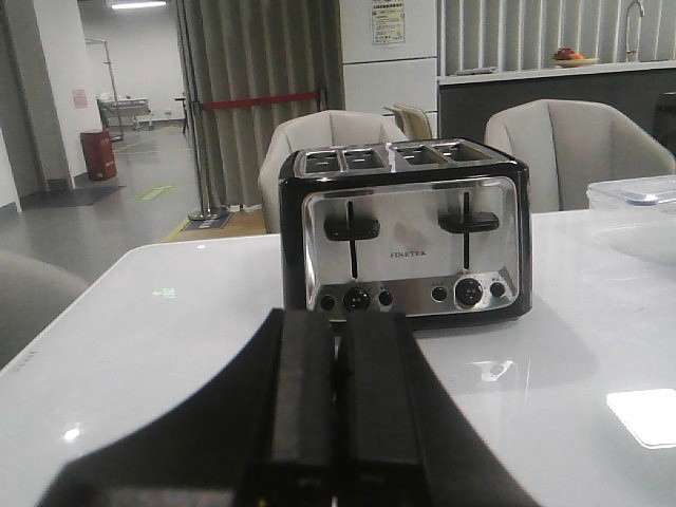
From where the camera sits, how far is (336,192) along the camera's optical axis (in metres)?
0.49

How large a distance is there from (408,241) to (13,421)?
0.39 metres

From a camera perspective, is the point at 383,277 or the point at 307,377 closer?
the point at 307,377

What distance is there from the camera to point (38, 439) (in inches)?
16.79

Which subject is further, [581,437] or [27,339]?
[27,339]

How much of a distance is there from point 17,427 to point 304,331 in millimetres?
455

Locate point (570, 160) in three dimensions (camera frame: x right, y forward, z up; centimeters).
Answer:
(63.0, 141.5, 19.0)

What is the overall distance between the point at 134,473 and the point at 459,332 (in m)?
0.51

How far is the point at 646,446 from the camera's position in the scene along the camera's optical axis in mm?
369

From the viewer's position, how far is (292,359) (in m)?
0.10

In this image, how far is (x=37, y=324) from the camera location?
68.9 cm

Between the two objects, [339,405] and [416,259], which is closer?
[339,405]

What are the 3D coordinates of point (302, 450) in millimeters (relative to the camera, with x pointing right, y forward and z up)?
(-5, 74, -31)

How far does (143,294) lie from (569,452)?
55.1cm

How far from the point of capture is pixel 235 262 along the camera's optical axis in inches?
31.51

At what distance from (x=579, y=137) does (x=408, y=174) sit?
109.4cm

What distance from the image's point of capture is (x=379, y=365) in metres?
0.09

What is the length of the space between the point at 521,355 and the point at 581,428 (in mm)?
105

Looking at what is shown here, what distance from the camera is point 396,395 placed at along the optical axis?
86 mm

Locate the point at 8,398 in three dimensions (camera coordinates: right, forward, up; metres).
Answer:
(-0.309, 0.488, -0.158)

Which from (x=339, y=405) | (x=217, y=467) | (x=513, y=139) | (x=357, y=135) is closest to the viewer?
(x=217, y=467)

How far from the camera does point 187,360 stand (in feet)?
1.74

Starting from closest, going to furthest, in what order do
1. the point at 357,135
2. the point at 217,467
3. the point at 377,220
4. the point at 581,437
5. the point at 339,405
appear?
the point at 217,467 → the point at 339,405 → the point at 581,437 → the point at 377,220 → the point at 357,135
